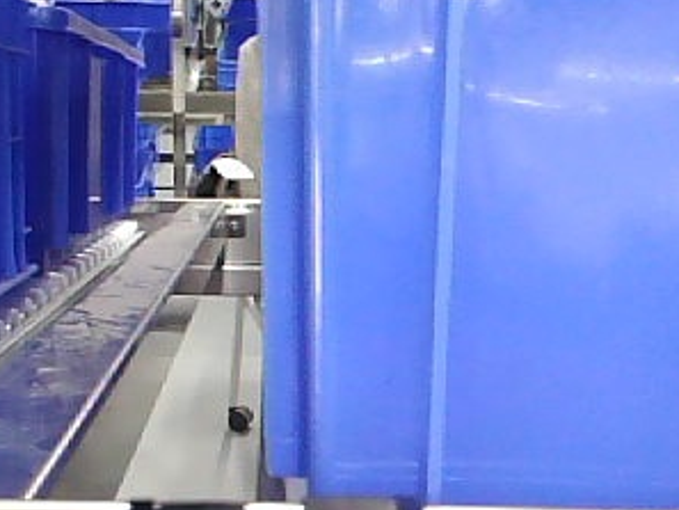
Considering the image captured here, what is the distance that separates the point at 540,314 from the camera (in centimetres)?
24.5

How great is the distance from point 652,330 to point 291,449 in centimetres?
9.1

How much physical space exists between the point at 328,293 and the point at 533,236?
0.152 ft

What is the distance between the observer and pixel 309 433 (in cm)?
26.1

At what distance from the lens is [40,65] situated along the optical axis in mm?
673

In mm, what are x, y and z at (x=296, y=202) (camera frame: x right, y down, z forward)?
(-10, -12, 261)

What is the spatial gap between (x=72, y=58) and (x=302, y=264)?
0.534m

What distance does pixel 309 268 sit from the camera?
0.250 metres

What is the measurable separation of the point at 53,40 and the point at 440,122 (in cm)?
50.6

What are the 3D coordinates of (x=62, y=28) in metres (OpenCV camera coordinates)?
(-0.173, -0.141, 0.687)

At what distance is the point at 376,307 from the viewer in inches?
9.75

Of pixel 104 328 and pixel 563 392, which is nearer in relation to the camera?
pixel 563 392

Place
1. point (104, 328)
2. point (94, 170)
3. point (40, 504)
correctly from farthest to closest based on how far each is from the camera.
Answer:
point (94, 170)
point (104, 328)
point (40, 504)

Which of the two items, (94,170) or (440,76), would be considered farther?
(94,170)

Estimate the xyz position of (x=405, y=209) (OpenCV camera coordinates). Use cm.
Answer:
(1.4, -1.0, 24.3)

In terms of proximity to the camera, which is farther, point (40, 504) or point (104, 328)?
point (104, 328)

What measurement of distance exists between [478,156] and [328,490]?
0.084m

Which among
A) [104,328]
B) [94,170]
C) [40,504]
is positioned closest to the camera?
[40,504]

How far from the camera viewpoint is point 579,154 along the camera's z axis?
0.239 m

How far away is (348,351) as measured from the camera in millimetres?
250

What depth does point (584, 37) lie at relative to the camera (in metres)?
0.235

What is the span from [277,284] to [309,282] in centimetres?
2.3

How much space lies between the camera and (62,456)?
0.892 feet
